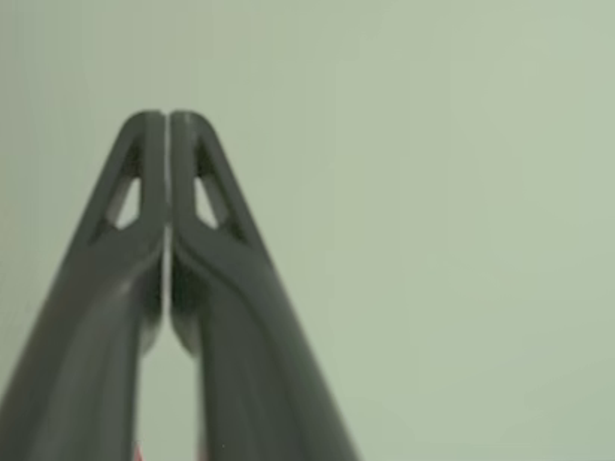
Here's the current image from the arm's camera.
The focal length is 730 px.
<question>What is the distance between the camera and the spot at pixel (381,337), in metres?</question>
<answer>1.155 metres from the camera.</answer>
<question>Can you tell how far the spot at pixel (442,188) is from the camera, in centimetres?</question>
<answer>I'd say 96.4 centimetres.</answer>
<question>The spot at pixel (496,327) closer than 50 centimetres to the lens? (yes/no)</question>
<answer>no</answer>
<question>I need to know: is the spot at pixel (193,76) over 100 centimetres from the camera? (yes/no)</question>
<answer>no</answer>
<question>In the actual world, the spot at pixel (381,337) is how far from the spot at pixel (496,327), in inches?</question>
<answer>Best guess: 6.4 inches.</answer>
